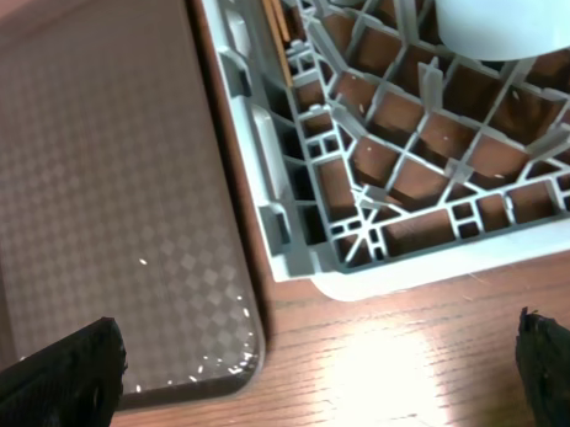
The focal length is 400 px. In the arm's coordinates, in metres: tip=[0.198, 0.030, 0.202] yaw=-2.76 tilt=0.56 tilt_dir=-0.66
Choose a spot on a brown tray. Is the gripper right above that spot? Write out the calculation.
Brown tray: pixel (106, 230)
Going straight down, the gripper lands at: (393, 270)
Error right in the picture ≈ -0.270 m
Error up in the picture ≈ 0.022 m
Picture right, in the arm's axes = (cos(yaw), sin(yaw)) = (cos(-2.76), sin(-2.76)) = (-0.928, -0.372)
Picture up, in the arm's axes = (-sin(yaw), cos(yaw)) = (0.372, -0.928)
Move = error right × picture right + error up × picture up = -0.270 × (-0.928, -0.372) + 0.022 × (0.372, -0.928) = (0.259, 0.080) m
Target = tip + move = (0.198, 0.030) + (0.259, 0.080) = (0.457, 0.110) m
Distance to move = √(0.259² + 0.080²) = 0.271 m
Lined up (within 0.02 m)? 0.271 ≥ 0.02, so no
